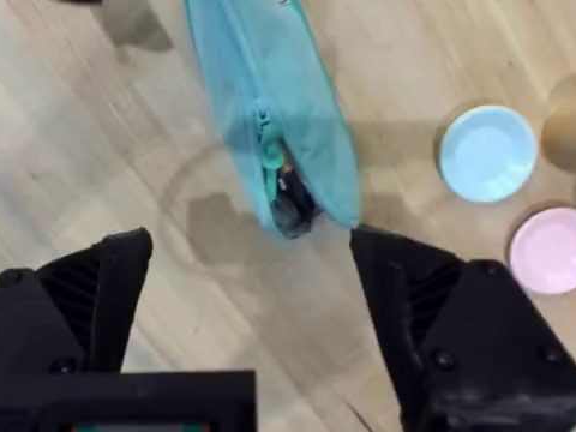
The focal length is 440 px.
teleop here, will the light-blue dish at pixel column 487, row 153 fit between the pads at 15cm open? yes
If I drew a straight line from the pink dish at pixel column 555, row 250 to the light-blue dish at pixel column 487, row 153, how long would it be? 11.0cm
Which one is closer to the lens, the light-blue dish at pixel column 487, row 153 or the bag, in this image? the bag
